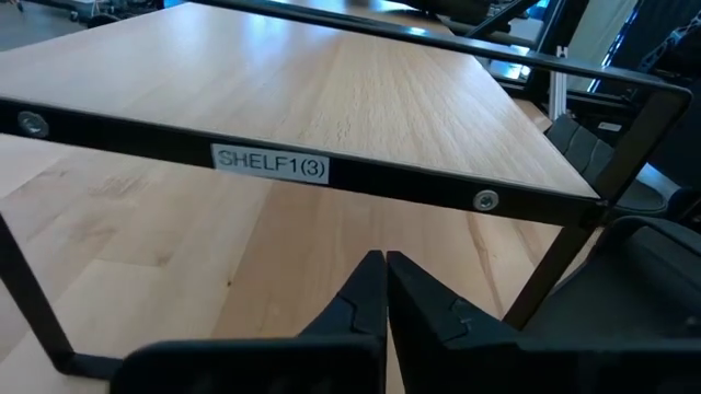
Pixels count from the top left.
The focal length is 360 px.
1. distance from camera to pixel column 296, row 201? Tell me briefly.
Close to 313 millimetres.
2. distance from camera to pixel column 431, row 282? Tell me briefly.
Close to 81 millimetres.
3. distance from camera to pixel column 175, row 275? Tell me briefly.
Close to 229 millimetres.
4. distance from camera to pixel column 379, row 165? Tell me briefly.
Close to 91 millimetres.
